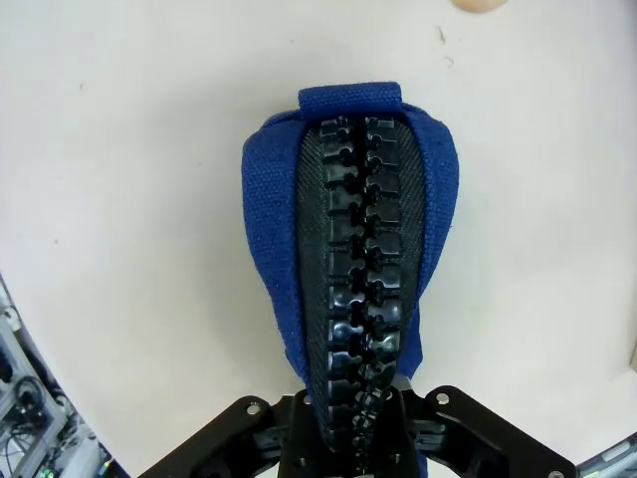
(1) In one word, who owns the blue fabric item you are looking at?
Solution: Unknown
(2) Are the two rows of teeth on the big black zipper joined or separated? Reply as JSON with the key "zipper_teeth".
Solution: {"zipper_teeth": "joined"}
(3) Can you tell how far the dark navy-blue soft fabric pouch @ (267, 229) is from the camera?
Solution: 84 millimetres
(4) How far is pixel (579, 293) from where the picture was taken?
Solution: 205 millimetres
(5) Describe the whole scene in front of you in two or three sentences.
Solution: A blue fabric item with a chunky black zipper running along it is at my black gripper, above a pale, mostly bare surface. Some cluttered equipment with cables and metal parts shows at the lower left, and a few small items are cut off at the other edges of the view.
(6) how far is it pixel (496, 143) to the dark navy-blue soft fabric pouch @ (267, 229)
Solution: 147 millimetres
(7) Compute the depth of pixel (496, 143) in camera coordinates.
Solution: 172 millimetres
